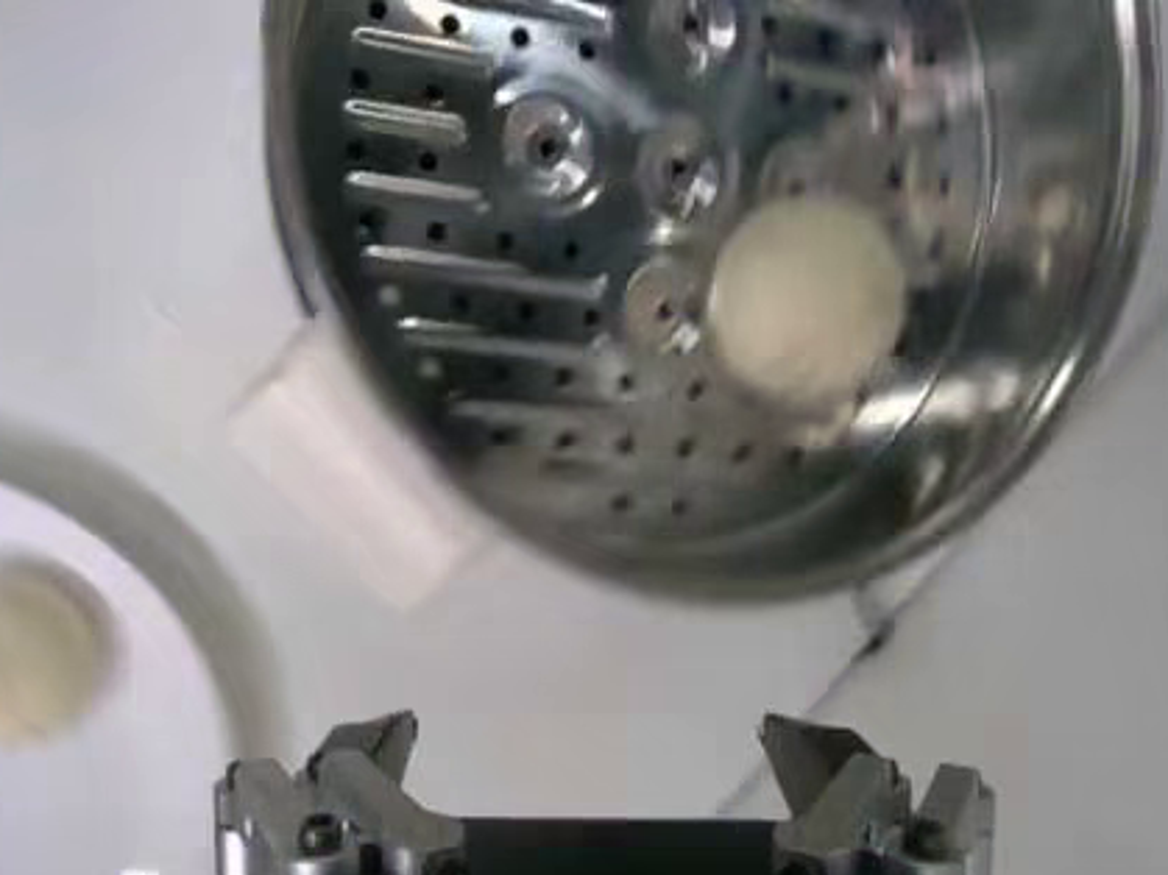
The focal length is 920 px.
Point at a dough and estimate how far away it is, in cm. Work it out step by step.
Pixel: (9, 650)
Opposite edges: (6, 558), (6, 745)
Span in the image = 745 - 558 = 187 px
True span: about 8.9 cm
Distance from the camera = focal length * true span / span in the image = 920 * 8.9 / 187 = 43.8 cm
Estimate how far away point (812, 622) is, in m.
0.55
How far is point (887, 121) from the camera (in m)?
0.36
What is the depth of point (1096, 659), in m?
0.61
